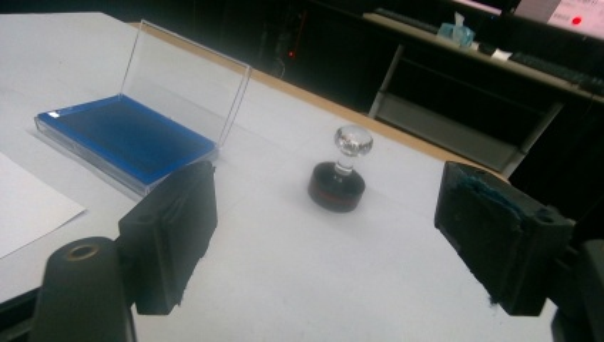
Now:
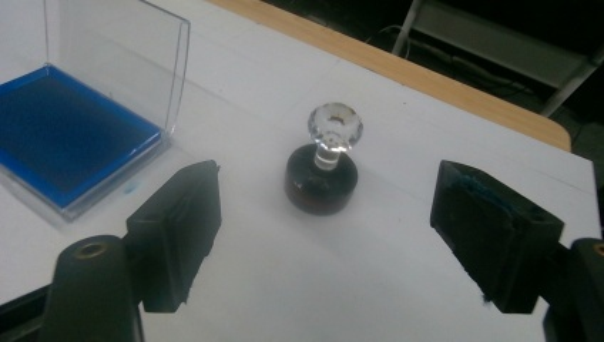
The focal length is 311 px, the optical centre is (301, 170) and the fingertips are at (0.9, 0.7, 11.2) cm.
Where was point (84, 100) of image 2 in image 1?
[152, 119]
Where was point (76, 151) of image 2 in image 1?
[150, 150]
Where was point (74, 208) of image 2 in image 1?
[152, 187]
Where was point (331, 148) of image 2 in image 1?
[350, 156]
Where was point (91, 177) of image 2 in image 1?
[165, 168]
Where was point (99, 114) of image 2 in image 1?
[164, 129]
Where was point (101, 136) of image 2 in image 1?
[169, 143]
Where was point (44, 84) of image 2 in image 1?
[118, 106]
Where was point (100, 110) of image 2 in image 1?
[165, 126]
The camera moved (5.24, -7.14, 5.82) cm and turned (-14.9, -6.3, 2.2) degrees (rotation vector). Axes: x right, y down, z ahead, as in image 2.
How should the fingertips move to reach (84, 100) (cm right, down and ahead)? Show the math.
Same point in image 1: (152, 119)
Lens distortion: small
Corrected for the turn = (152, 119) rotated by (14.9, 6.3, -2.2) degrees = (179, 40)
Disparity in x = 179 - 84 = 95 px
Pixels from centre = 179 - 301 = -122 px
Depth = (focal length * move right - pixels from centre * move ahead) / disparity = (311 * 5.24 - (-122) * 5.82) / 95 = (1629.64 - (-710.04)) / 95 = 2339.68 / 95 = 24.6 cm
Right of the camera = (x - centre x) * depth / focal length = (84 - 301) * 24.6 / 311 = -17.2 cm
Down from the camera = (y - centre y) * depth / focal length = (100 - 170) * 24.6 / 311 = -5.5 cm
Offset = (right, down, depth) - fingertips = (-17.2, -5.5, 24.6) - (0.9, 0.7, 11.2) = (-18.1, -6.2, 13.4) cm
Between the fingers? no
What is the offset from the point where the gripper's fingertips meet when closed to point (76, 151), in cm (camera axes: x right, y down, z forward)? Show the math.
Same point in image 1: (150, 150)
Lens distortion: small
Corrected for the turn = (150, 150) rotated by (14.9, 6.3, -2.2) degrees = (182, 74)
Disparity in x = 182 - 76 = 106 px
Pixels from centre = 182 - 301 = -119 px
Depth = (focal length * move right - pixels from centre * move ahead) / disparity = (311 * 5.24 - (-119) * 5.82) / 106 = (1629.64 - (-692.58)) / 106 = 2322.22 / 106 = 21.9 cm
Right of the camera: about -16.0 cm
Down from the camera: about -1.4 cm
Offset = (right, down, depth) - fingertips = (-16.0, -1.4, 21.9) - (0.9, 0.7, 11.2) = (-16.9, -2.1, 10.7) cm
Between the fingers? no
